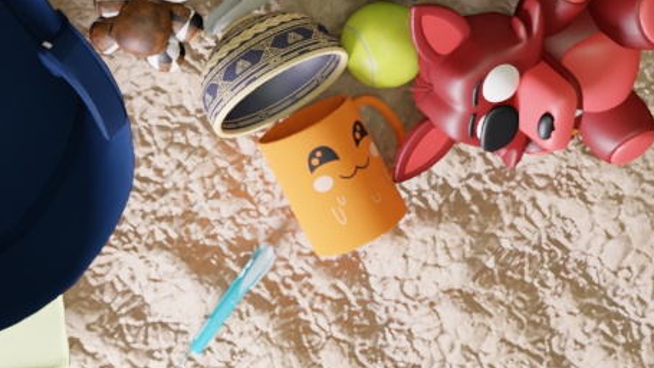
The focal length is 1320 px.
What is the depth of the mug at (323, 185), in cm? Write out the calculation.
Edge pixels: (313, 103), (382, 235)
Physical span: about 11.3 cm
Apparent span = sqrt((382 - 313)^2 + (235 - 103)^2) = 149 px
Depth = focal length * physical span / apparent span = 1320 * 11.3 / 149 = 100.1 cm
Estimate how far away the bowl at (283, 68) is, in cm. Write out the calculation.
Edge pixels: (207, 119), (334, 37)
Physical span: about 11.2 cm
Apparent span = sqrt((334 - 207)^2 + (119 - 37)^2) = 151 px
Depth = focal length * physical span / apparent span = 1320 * 11.2 / 151 = 97.9 cm
